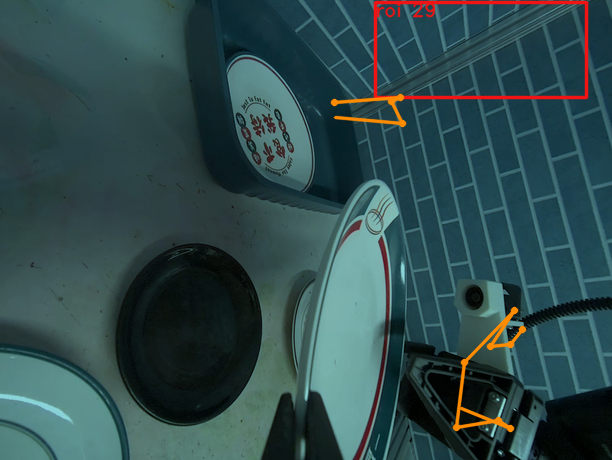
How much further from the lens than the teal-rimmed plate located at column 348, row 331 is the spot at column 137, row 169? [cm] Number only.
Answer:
9.3
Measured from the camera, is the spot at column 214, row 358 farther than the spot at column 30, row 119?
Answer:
yes
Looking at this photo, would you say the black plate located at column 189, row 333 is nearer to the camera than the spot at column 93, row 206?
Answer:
no
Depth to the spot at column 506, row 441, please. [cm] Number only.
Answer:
17.4
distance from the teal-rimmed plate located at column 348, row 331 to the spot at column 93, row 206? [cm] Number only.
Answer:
21.7
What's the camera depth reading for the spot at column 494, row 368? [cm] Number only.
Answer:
19.9
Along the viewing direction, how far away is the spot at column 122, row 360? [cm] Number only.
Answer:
18.7
